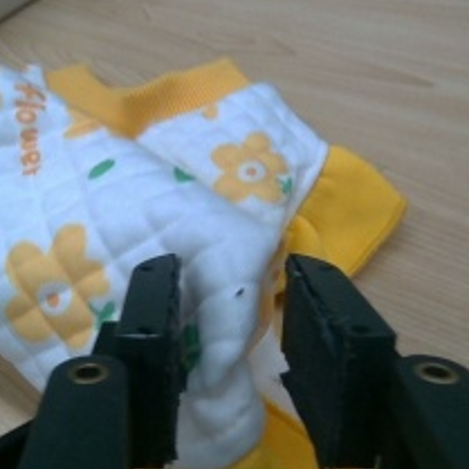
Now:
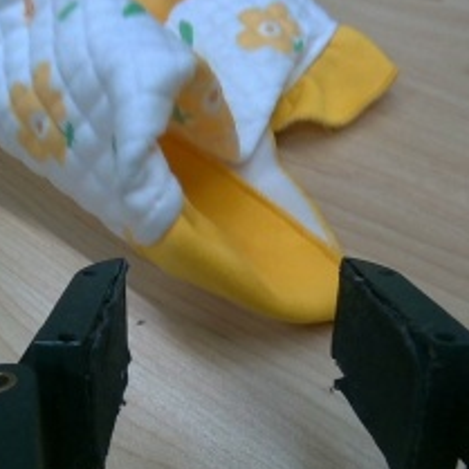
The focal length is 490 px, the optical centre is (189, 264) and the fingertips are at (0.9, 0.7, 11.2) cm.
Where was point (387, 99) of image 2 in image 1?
[397, 232]
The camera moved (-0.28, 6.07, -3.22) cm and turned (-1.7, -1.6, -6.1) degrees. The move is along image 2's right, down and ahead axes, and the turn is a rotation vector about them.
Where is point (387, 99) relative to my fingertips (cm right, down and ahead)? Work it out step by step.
Match in image 1: (397, 232)
Lens distortion: small
With the camera's turn undone = (397, 232) rotated by (1.7, 1.6, 6.1) degrees = (417, 240)
Disparity in y = 240 − 99 = 141 px
Pixels from centre = 240 − 264 = -24 px
Depth = (focal length × move down − pixels from centre × move ahead) / disparity = (490 × 6.07 − (-24) × (-3.22)) / 141 = (2974.3 − 77.28) / 141 = 2897.02 / 141 = 20.5 cm
Right of the camera = (x − centre x) × depth / focal length = (387 − 189) × 20.5 / 490 = 8.3 cm
Down from the camera = (y − centre y) × depth / focal length = (99 − 264) × 20.5 / 490 = -6.9 cm
From the fingertips = (right, down, depth) − fingertips = (8.3, -6.9, 20.5) − (0.9, 0.7, 11.2) = (7.4, -7.6, 9.3) cm
If I closed now, would that point be between the fingertips? no
